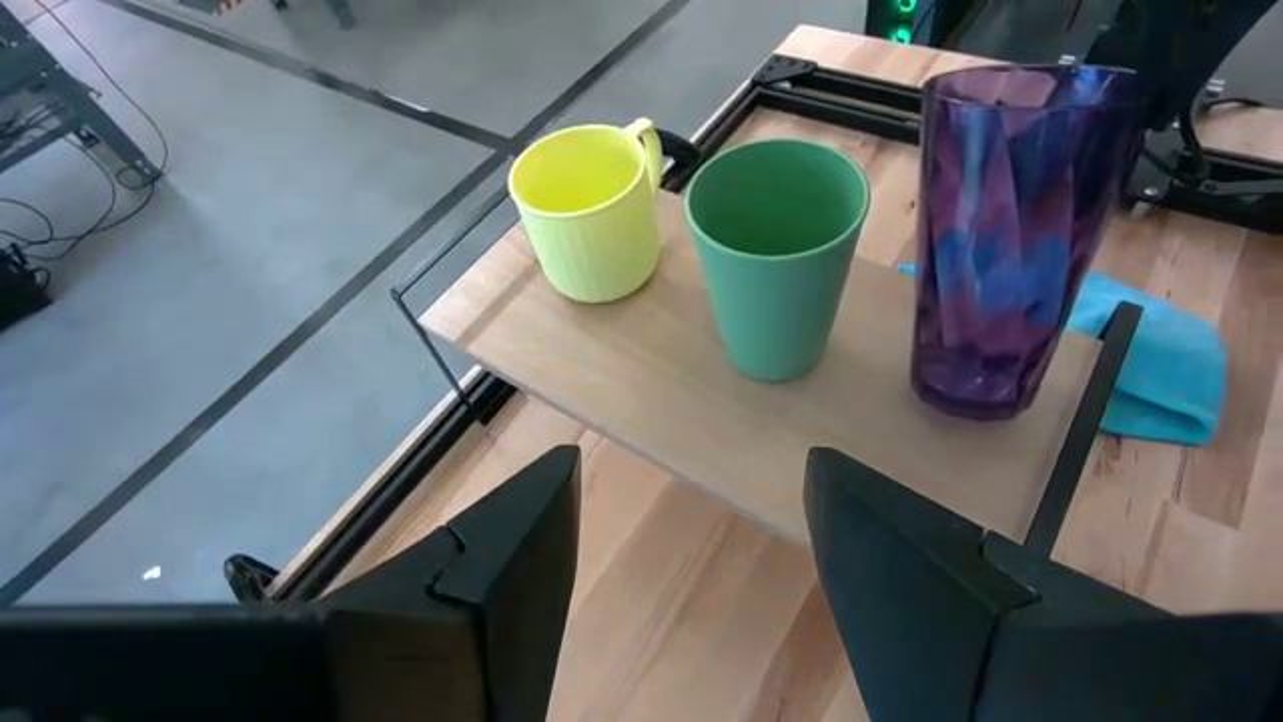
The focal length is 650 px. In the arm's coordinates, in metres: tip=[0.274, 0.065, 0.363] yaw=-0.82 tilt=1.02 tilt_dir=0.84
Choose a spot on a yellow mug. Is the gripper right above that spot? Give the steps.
Yellow mug: pixel (586, 173)
Where the gripper would land: below the image
Gap right in the image ≈ -0.074 m
Gap up in the image ≈ 0.315 m
Image right, in the arm's axes = (cos(yaw), sin(yaw)) = (cos(-0.82), sin(-0.82)) = (0.682, -0.731)
Image up, in the arm's axes = (-sin(yaw), cos(yaw)) = (0.731, 0.682)
Move = gap right × image right + gap up × image up = -0.074 × (0.682, -0.731) + 0.315 × (0.731, 0.682) = (0.180, 0.269) m
Target = tip + move = (0.274, 0.065) + (0.180, 0.269) = (0.454, 0.334) m
Length of the move = √(0.180² + 0.269²) = 0.324 m
Lined up (within 0.02 m)? 0.324 ≥ 0.02, so no
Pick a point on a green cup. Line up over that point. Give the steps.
Green cup: pixel (776, 197)
Where the gripper would land: below the image
Gap right in the image ≈ 0.041 m
Gap up in the image ≈ 0.232 m
Image right, in the arm's axes = (cos(yaw), sin(yaw)) = (cos(-0.82), sin(-0.82)) = (0.682, -0.731)
Image up, in the arm's axes = (-sin(yaw), cos(yaw)) = (0.731, 0.682)
Move = gap right × image right + gap up × image up = 0.041 × (0.682, -0.731) + 0.232 × (0.731, 0.682) = (0.198, 0.128) m
Target = tip + move = (0.274, 0.065) + (0.198, 0.128) = (0.472, 0.193) m
Length of the move = √(0.198² + 0.128²) = 0.236 m
Lined up to begin with (within 0.02 m)? 0.236 ≥ 0.02, so no
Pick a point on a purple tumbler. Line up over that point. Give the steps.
Purple tumbler: pixel (1031, 129)
Where the gripper would land: below the image
Gap right in the image ≈ 0.122 m
Gap up in the image ≈ 0.156 m
Image right, in the arm's axes = (cos(yaw), sin(yaw)) = (cos(-0.82), sin(-0.82)) = (0.682, -0.731)
Image up, in the arm's axes = (-sin(yaw), cos(yaw)) = (0.731, 0.682)
Move = gap right × image right + gap up × image up = 0.122 × (0.682, -0.731) + 0.156 × (0.731, 0.682) = (0.197, 0.017) m
Target = tip + move = (0.274, 0.065) + (0.197, 0.017) = (0.471, 0.082) m
Length of the move = √(0.197² + 0.017²) = 0.198 m
Lined up to begin with (within 0.02 m)? 0.198 ≥ 0.02, so no
